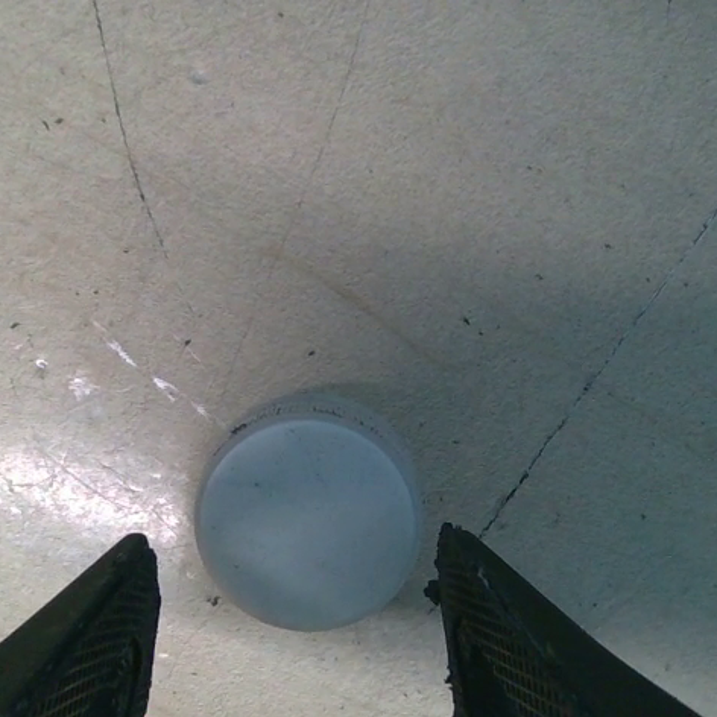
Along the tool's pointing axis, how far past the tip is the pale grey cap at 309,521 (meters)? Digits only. 0.006
